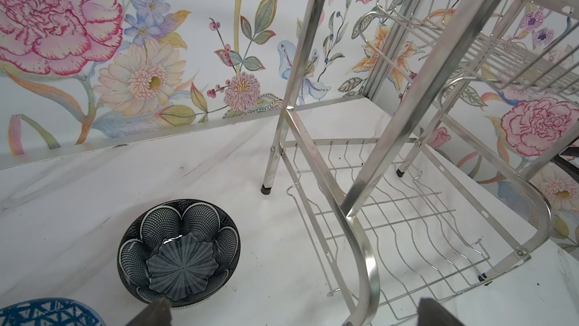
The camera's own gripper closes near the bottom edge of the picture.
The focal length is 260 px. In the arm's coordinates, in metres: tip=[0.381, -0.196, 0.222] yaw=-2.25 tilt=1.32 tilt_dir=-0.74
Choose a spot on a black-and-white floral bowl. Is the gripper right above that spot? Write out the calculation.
Black-and-white floral bowl: at (200, 230)
Spot straight below the gripper: below the picture
Offset right in the picture ≈ -0.069 m
Offset up in the picture ≈ 0.154 m
Picture right, in the arm's axes = (cos(yaw), sin(yaw)) = (cos(-2.25), sin(-2.25)) = (-0.628, -0.778)
Picture up, in the arm's axes = (-sin(yaw), cos(yaw)) = (0.778, -0.628)
Move = offset right * picture right + offset up * picture up = -0.069 * (-0.628, -0.778) + 0.154 * (0.778, -0.628) = (0.163, -0.043) m
New position = tip + move = (0.381, -0.196) + (0.163, -0.043) = (0.544, -0.239) m
Length of the move = sqrt(0.163^2 + (-0.043)^2) = 0.169 m
Lined up (within 0.02 m)? 0.169 >= 0.02, so no
